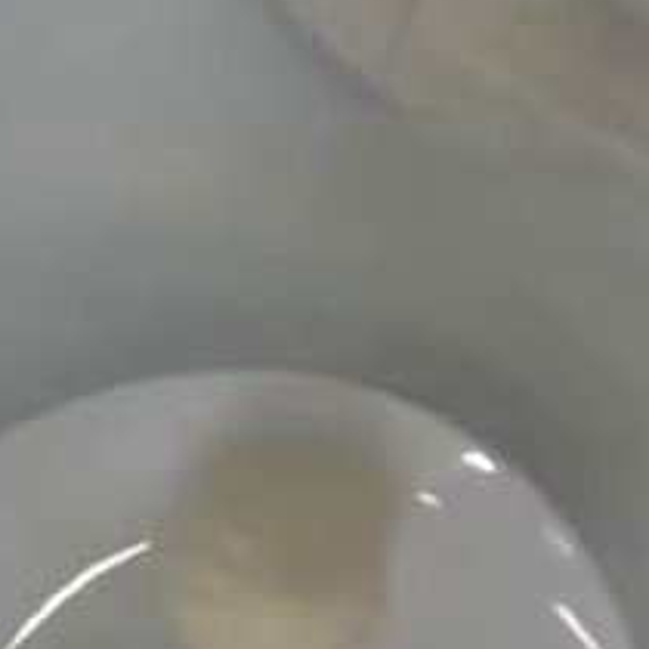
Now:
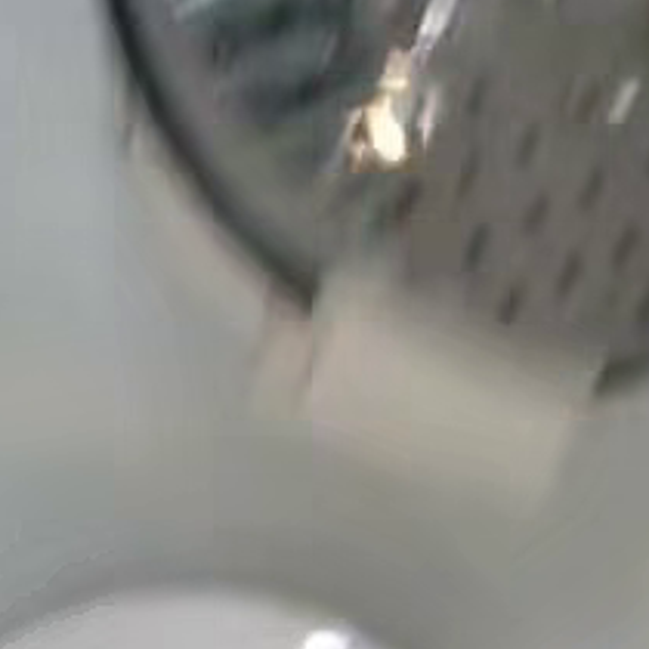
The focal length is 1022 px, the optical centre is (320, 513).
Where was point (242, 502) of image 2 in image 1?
[326, 271]
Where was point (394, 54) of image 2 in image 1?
out of view
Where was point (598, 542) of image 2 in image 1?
out of view
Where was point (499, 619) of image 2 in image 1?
[631, 441]
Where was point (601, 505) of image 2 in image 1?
out of view
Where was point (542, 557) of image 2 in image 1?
out of view
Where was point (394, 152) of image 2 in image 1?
out of view
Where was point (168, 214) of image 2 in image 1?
out of view
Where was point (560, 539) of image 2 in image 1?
out of view
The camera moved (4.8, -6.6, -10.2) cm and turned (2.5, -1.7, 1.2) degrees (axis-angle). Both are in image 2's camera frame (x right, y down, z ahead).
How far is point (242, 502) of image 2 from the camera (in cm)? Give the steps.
Same point in image 1: (326, 271)
Lens distortion: small
With the camera's turn undone = (326, 271) rotated by (-2.5, 1.7, -1.2) degrees = (352, 317)
Parallax in y = 317 - 502 = -185 px
Pixels from centre = 317 - 513 = -196 px
Depth = (focal length * move down - pixels from centre * move ahead) / parallax = (1022 * (-6.6) - (-196) * (-10.2)) / (-185) = (-6745.2 - 1999.2) / (-185) = -8744.4 / (-185) = 47.3 cm
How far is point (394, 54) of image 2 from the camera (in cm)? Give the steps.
Same point in image 1: out of view, so can't triangulate
Depth by eye ~ 33.5 cm
